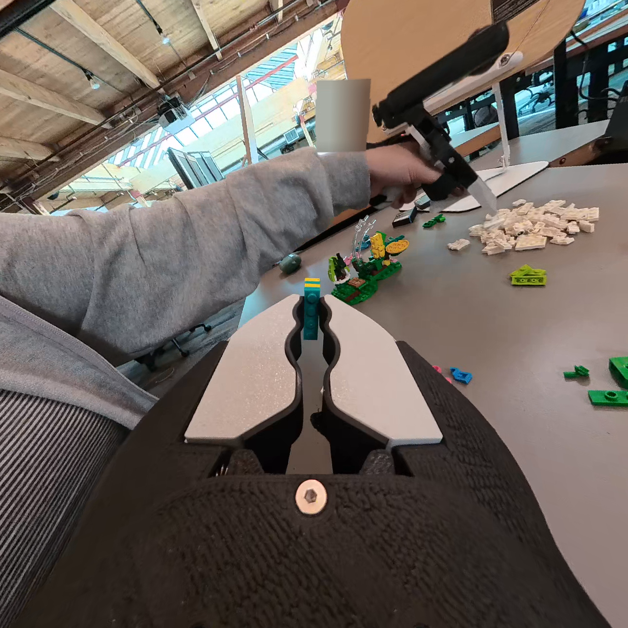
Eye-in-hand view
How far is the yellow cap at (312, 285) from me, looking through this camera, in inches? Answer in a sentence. It's roughly 5.3 inches from the lens.
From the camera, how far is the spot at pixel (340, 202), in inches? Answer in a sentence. Its depth is about 12.5 inches.
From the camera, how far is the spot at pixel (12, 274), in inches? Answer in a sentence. I'd say 9.5 inches.
